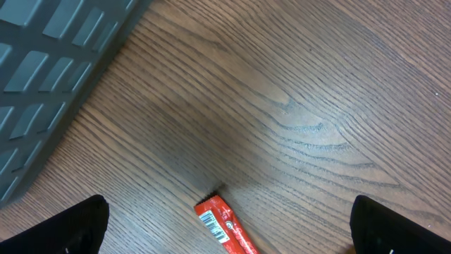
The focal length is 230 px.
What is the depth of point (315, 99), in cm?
21.6
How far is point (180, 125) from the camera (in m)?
0.222
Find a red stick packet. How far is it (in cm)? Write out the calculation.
Location: (213, 211)
Edge pixels: (216, 238), (238, 220)
Size in pixels = sqrt((238 - 216)^2 + (238 - 220)^2) = 28 px
Physical size ≈ 2.6 cm
Distance from the camera = focal length * physical size / size in pixels = 230 * 2.6 / 28 = 21.4 cm
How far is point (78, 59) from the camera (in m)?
0.165
